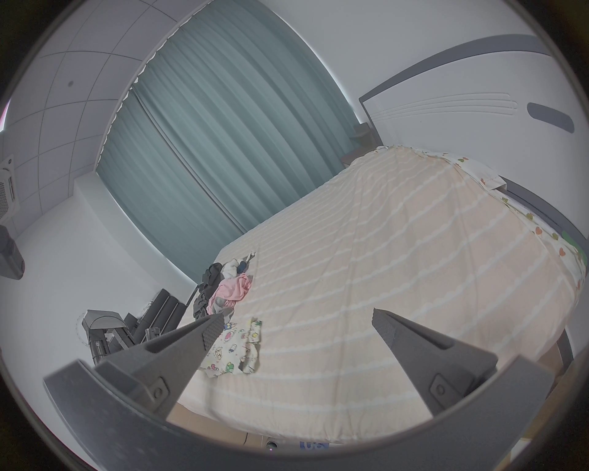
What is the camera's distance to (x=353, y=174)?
0.875 m

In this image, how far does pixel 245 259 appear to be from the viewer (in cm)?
106.9

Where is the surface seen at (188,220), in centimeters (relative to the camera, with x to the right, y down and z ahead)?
(-141.7, -21.6, 189.1)

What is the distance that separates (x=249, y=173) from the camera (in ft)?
5.159

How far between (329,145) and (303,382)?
5.723ft

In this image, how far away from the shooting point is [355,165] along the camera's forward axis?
3.694 ft

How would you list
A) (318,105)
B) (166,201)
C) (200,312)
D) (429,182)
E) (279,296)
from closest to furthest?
(429,182), (279,296), (200,312), (318,105), (166,201)

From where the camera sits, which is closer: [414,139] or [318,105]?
[414,139]

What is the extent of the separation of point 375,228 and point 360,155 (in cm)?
102.9

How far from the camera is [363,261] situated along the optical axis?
47.8 cm

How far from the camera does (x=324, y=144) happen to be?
1.440 metres

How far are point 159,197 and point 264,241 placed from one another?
1.778 meters

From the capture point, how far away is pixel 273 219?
143.2 centimetres

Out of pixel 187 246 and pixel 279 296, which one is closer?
pixel 279 296

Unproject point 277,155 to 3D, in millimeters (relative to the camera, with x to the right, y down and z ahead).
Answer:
(-167, -799, 1473)

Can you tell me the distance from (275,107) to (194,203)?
143.6cm

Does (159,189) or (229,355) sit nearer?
(229,355)

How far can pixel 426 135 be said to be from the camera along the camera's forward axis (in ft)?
1.774

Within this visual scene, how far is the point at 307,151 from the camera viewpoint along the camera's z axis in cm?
144.9

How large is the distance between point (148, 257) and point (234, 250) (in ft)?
6.243

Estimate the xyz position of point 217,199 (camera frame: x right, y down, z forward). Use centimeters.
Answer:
(-90.9, -43.1, 173.4)

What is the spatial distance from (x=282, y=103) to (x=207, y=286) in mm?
1609

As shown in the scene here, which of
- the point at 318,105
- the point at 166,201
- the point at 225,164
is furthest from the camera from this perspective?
the point at 166,201
